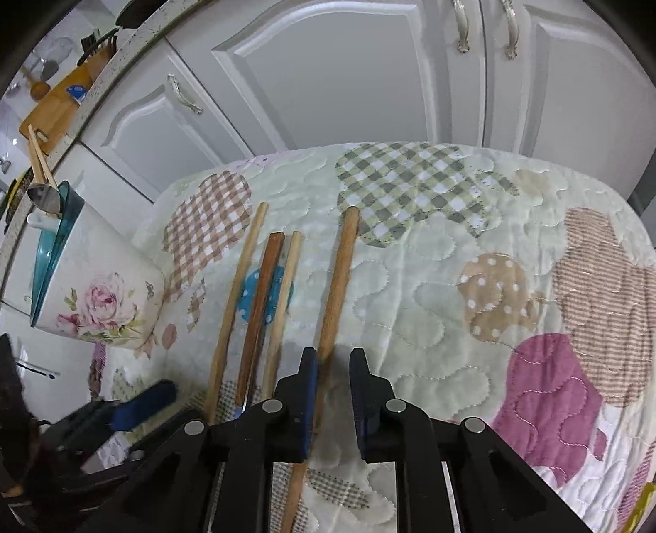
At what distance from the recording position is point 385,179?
17.0cm

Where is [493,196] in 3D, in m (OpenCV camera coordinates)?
(0.106, -0.048, 0.137)

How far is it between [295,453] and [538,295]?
0.138 metres

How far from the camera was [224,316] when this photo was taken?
6.42 inches

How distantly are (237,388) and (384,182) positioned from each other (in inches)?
6.49

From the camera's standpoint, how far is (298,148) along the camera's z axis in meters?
0.464

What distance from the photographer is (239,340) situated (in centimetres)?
15.2

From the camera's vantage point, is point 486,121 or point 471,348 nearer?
point 471,348

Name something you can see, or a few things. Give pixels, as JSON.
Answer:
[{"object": "floral holder", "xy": [99, 288]}]

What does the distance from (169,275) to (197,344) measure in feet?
0.292

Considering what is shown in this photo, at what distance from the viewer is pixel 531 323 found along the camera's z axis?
0.100 metres

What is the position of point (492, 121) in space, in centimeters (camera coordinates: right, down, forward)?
(26.7, -24.8, 30.7)

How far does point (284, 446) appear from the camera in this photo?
6.1cm

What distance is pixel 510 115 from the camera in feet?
0.927

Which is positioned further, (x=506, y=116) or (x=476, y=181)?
(x=506, y=116)

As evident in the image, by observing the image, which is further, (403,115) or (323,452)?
(403,115)

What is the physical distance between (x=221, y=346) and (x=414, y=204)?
156mm

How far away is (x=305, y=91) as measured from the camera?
0.342 m
